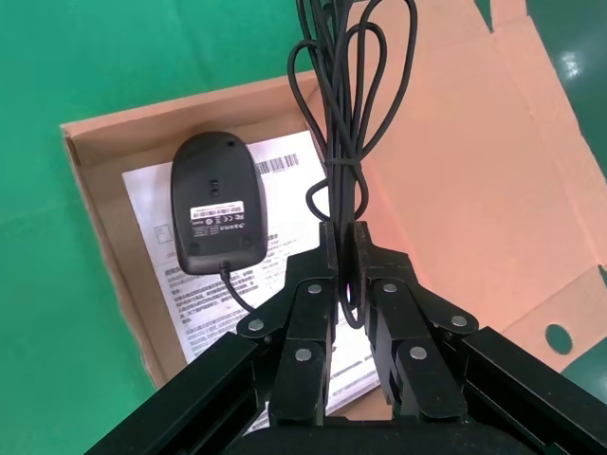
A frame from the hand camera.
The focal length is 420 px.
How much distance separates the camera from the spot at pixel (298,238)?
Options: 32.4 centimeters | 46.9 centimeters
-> 32.4 centimeters
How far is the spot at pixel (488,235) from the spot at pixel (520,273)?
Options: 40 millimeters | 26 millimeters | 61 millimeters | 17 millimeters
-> 40 millimeters
